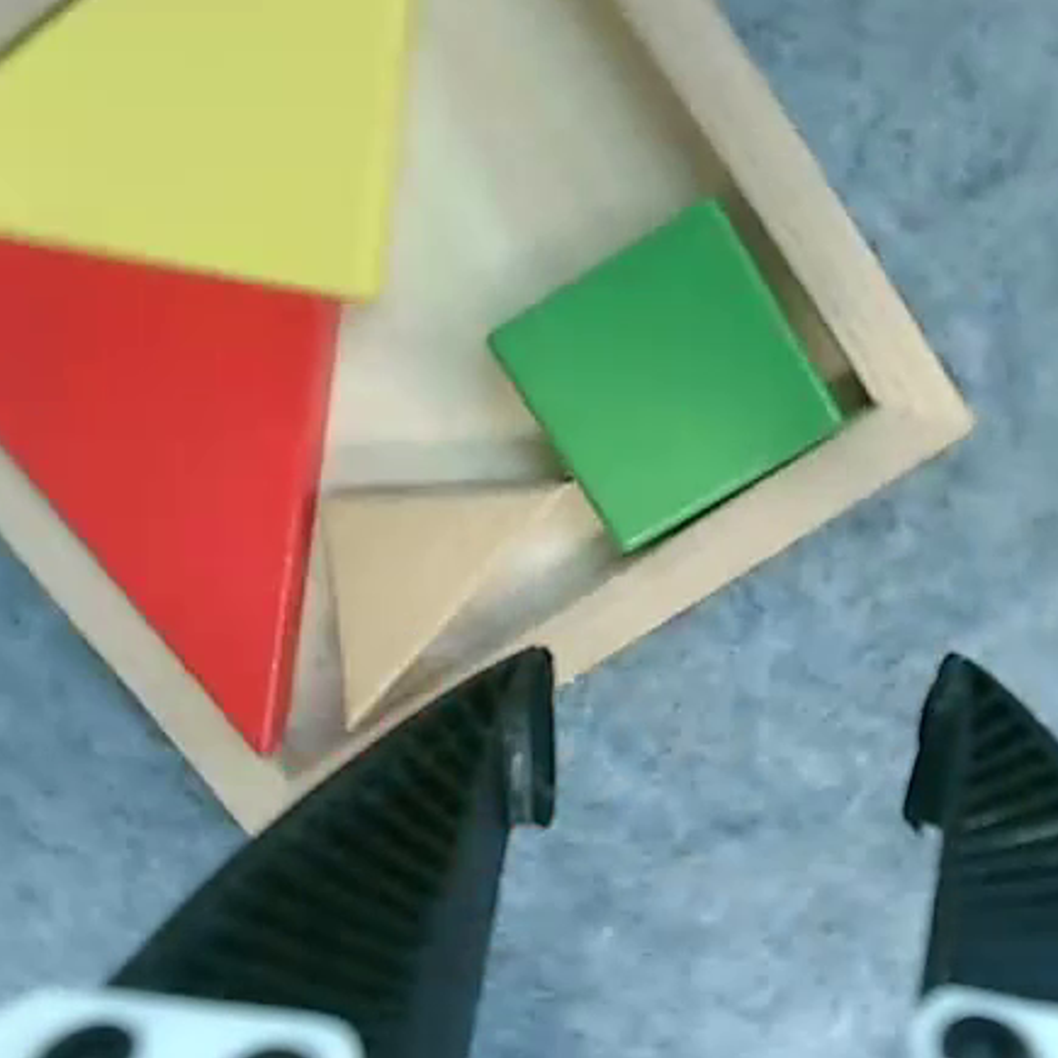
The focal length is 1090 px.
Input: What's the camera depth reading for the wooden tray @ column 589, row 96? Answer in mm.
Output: 145 mm
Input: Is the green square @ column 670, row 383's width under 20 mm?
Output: No
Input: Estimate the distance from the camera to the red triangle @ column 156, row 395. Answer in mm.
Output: 148 mm
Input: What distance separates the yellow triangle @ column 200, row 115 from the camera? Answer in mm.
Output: 139 mm
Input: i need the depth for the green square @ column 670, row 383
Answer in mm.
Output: 146 mm
